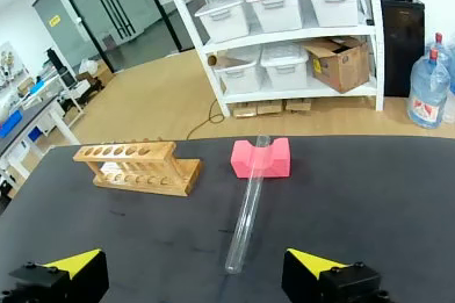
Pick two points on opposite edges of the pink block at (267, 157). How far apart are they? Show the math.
Real size ≈ 8.2 cm
Opposite edges: (231, 158), (289, 157)
Size in the image = sqrt((289 - 231)^2 + (158 - 157)^2) = 58 px
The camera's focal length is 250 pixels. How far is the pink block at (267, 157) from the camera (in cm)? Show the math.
Depth = focal length * real size / size in the image = 250 * 8.2 / 58 = 35.3 cm
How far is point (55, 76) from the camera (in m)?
3.301
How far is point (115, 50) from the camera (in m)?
3.810
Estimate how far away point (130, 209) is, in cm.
41.0
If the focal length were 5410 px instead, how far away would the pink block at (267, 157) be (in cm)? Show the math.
Depth = focal length * real size / size in the image = 5410 * 8.2 / 58 = 764.9 cm
